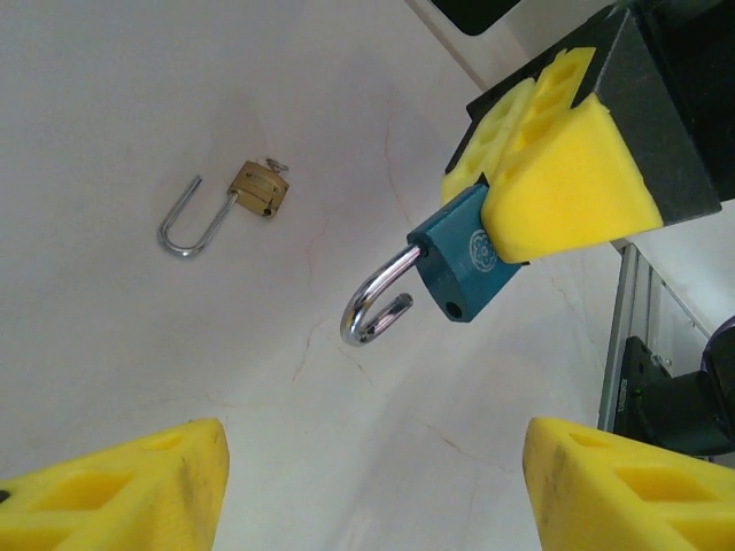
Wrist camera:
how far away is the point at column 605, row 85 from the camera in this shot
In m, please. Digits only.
0.102
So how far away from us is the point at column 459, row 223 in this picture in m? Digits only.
0.103
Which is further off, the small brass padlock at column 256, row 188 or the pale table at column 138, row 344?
small brass padlock
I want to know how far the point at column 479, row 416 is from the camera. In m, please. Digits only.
0.299
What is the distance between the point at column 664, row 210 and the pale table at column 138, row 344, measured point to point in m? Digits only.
0.198
